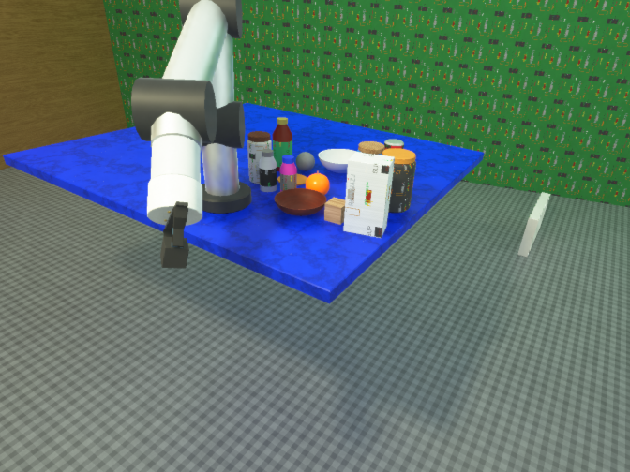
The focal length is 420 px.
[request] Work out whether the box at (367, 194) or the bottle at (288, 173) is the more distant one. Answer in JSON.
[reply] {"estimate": "bottle"}
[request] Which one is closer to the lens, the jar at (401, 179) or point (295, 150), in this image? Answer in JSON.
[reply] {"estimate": "jar at (401, 179)"}
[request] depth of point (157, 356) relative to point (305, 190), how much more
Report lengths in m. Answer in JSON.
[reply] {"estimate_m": 0.762}
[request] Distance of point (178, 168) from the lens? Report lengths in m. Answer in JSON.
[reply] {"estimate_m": 0.658}
